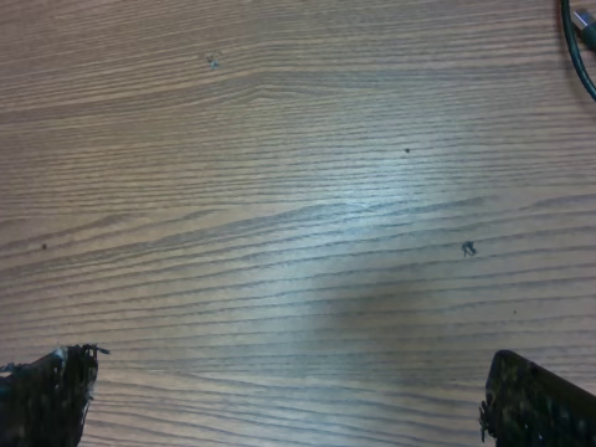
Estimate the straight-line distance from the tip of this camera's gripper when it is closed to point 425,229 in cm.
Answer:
19.9

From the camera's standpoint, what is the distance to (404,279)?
0.271 metres

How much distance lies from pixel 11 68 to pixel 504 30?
39.4 cm

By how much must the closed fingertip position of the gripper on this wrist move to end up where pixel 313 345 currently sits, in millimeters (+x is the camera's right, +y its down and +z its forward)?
(12, 50, 184)

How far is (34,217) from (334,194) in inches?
9.75

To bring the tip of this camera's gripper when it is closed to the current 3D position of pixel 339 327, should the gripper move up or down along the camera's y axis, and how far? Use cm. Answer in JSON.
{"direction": "down", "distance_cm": 3.7}

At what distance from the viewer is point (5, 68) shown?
0.343 meters

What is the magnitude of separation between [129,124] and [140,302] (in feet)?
0.458

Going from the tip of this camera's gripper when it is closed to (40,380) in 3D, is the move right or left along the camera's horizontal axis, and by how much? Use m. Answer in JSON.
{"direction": "left", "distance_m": 0.047}

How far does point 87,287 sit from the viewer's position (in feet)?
1.030

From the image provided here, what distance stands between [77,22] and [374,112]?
26.1 centimetres

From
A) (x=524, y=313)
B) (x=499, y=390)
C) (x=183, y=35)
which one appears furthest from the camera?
(x=183, y=35)

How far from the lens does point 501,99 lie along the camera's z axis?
10.54 inches

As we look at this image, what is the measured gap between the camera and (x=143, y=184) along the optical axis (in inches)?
12.25

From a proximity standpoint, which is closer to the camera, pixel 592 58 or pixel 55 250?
pixel 592 58

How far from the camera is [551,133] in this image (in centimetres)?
26.1

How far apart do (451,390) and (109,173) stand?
0.295 m

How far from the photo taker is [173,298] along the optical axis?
0.300 m

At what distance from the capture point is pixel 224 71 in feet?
1.002

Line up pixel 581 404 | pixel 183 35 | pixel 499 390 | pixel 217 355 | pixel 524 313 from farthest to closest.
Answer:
pixel 183 35 → pixel 217 355 → pixel 524 313 → pixel 499 390 → pixel 581 404

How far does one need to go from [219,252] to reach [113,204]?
96 millimetres

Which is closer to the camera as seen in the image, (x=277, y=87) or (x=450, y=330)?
(x=450, y=330)

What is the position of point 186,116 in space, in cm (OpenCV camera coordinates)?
(-8.6, -8.3, 30.8)

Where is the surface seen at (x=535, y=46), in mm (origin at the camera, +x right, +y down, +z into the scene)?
(158, -117, 266)

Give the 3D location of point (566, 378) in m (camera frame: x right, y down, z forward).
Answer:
(0.167, 0.096, 0.250)

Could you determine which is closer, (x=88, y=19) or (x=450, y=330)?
(x=450, y=330)

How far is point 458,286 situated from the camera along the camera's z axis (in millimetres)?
265
